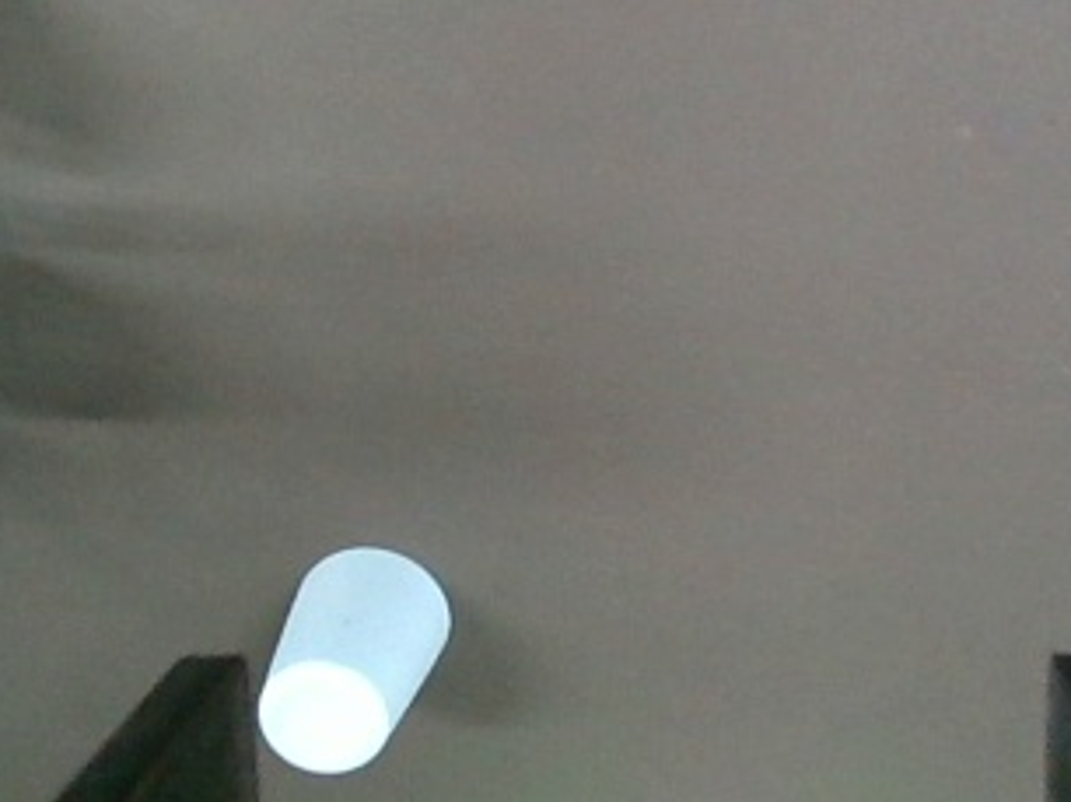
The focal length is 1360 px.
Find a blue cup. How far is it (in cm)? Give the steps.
Pixel: (358, 660)
Edges: (296, 769), (402, 556)
Size in the image = √((402 − 296)² + (769 − 556)²) = 238 px
Real size ≈ 10.6 cm
Depth = focal length × real size ÷ size in the image = 1360 × 10.6 ÷ 238 = 60.6 cm
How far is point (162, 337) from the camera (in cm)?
62.4
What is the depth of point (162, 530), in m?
0.65
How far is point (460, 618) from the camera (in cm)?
66.5
